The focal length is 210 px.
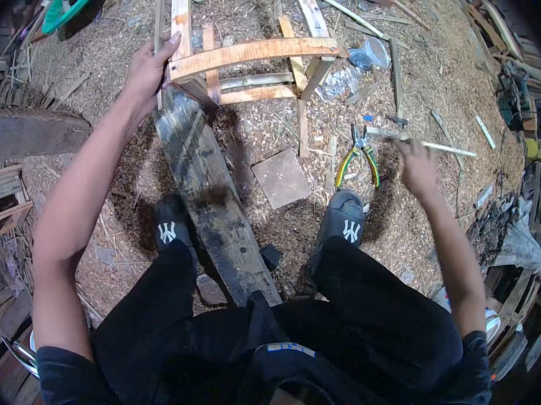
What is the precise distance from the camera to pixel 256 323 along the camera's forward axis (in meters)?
0.36

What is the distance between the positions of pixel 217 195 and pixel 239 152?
12.3 centimetres

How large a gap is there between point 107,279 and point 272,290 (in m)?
0.61

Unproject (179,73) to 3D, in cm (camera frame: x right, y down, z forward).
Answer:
(-11.9, -17.5, 21.9)

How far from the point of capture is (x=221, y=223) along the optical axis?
46.4 cm

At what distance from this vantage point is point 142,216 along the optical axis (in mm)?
506

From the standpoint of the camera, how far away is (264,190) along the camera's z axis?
0.50 metres

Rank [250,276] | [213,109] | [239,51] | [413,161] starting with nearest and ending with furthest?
[239,51] < [413,161] < [213,109] < [250,276]

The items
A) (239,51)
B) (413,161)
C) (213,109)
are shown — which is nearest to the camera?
(239,51)

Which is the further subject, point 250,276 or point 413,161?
point 250,276

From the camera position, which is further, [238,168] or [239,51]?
[238,168]

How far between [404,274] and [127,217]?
0.96 m

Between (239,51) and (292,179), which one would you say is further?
(292,179)

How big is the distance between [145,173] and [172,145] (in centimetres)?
15.1

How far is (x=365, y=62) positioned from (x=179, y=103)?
18.80 inches

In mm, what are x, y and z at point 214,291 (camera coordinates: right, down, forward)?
(-160, 260, 548)

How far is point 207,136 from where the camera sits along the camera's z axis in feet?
1.36

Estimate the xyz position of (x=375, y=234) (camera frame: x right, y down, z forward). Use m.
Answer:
(0.321, 0.096, 0.574)

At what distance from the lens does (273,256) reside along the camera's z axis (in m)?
0.55

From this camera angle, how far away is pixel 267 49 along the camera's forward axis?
0.718 feet

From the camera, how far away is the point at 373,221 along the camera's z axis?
0.57 meters

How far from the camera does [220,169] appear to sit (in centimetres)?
43.4

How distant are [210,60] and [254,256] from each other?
0.42m
